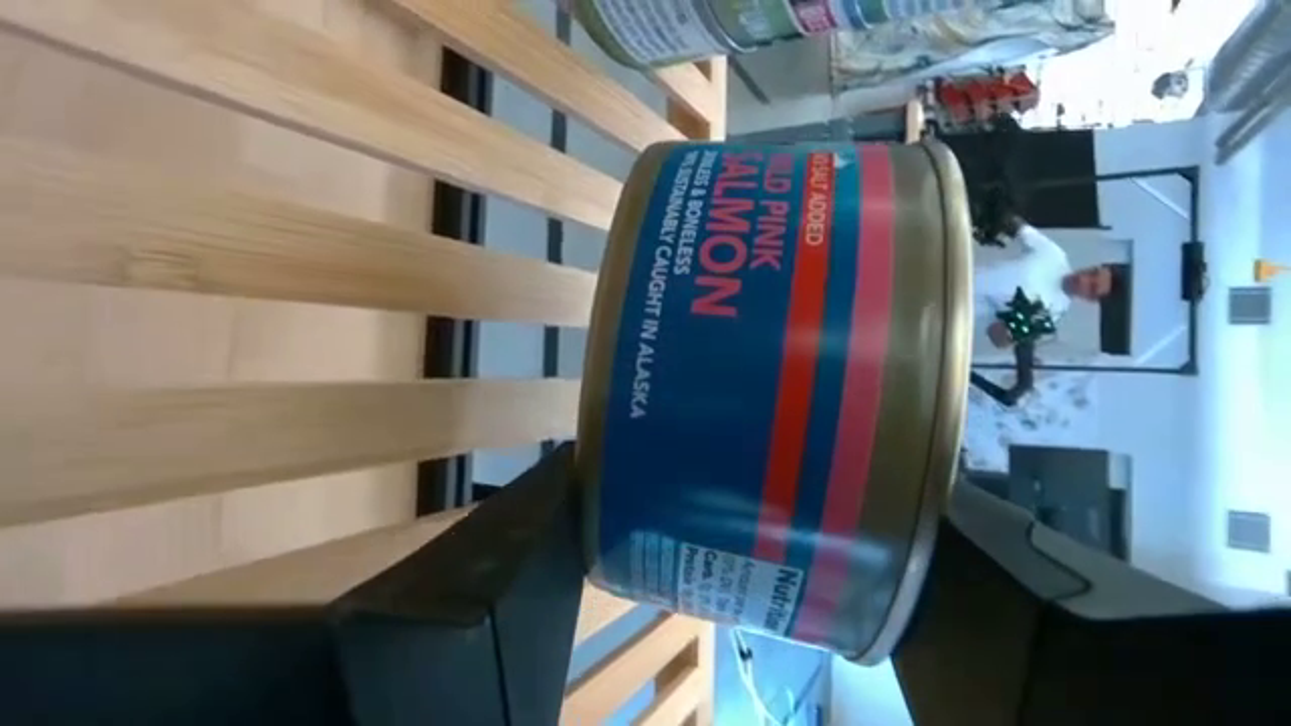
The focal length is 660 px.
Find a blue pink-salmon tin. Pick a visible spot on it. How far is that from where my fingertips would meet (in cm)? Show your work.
Where the fingertips would meet: at (703, 473), depth ≈ 10.9 cm
Blue pink-salmon tin: at (765, 345), depth ≈ 8.6 cm
Forward = object depth − fingertip depth = 8.6 − 10.9 = -2.3 cm
Right of the fingertips ≈ 0.6 cm
Down from the fingertips ≈ -2.1 cm
Distance = √(forward² + right² + down²) = √((-2.3)² + 0.6² + (-2.1)²) = 3.2 cm
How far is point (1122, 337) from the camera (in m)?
3.234
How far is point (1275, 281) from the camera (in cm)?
328.7
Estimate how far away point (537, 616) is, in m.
0.075
